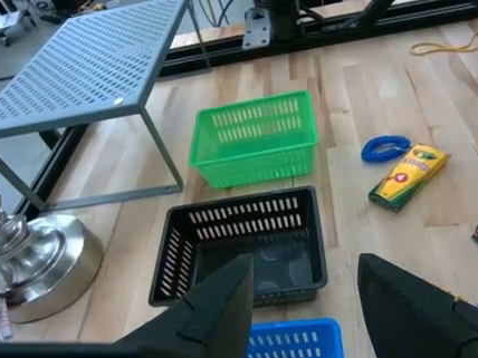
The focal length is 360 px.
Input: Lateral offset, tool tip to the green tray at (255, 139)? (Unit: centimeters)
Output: left: 3.9 centimeters
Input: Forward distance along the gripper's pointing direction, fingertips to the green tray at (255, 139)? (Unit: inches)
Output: approximately 16.1 inches
